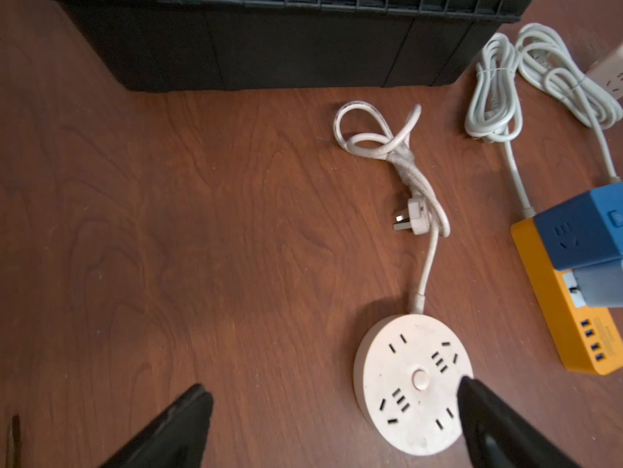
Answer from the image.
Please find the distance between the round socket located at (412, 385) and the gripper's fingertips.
The straight-line distance between the gripper tips and the round socket located at (412, 385) is 0.15 m.
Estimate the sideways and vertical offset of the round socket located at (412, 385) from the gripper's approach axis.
To line the gripper up with the round socket located at (412, 385) in its own frame, it should move 0.06 m to the right and 0.11 m down.
